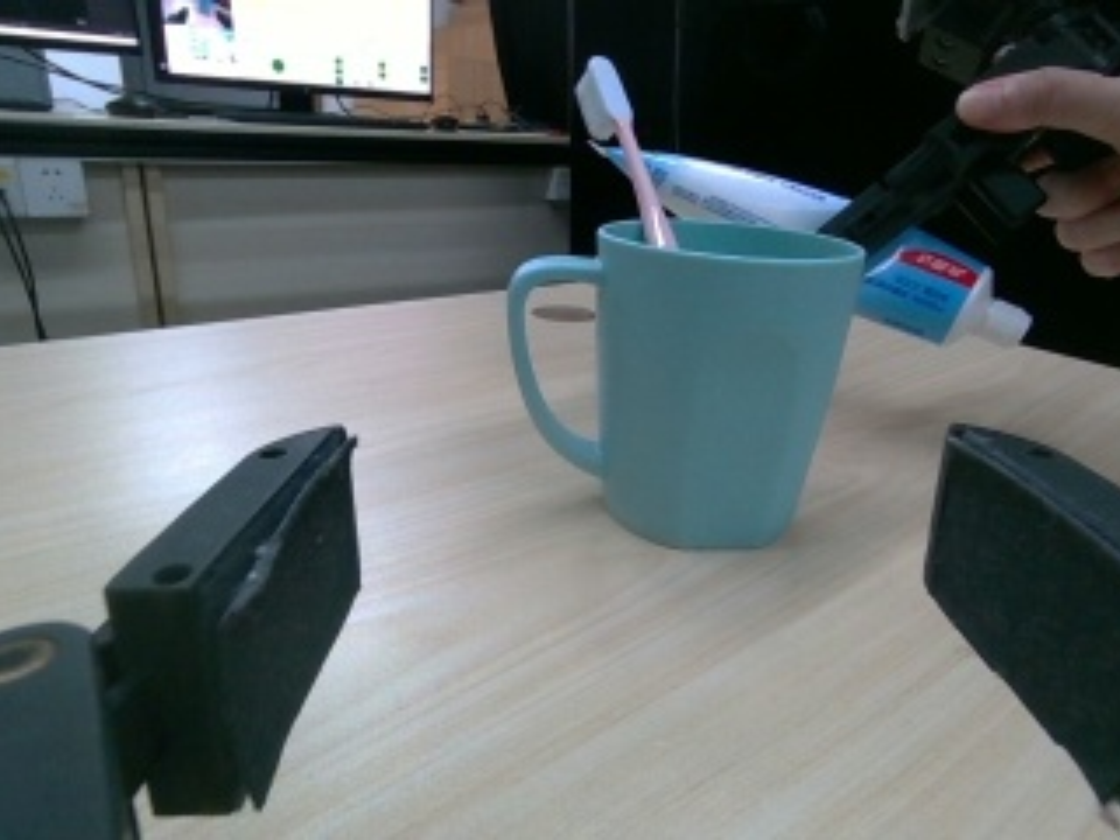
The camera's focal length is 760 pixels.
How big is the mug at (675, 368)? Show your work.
Actual size ≈ 12.2 cm
Endpoints: (655, 542), (692, 222)
Size in pixels = sqrt((692 - 655)^2 + (542 - 222)^2) = 322 px
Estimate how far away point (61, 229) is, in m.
1.218
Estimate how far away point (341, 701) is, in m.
0.185
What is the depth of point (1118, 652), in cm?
6.8
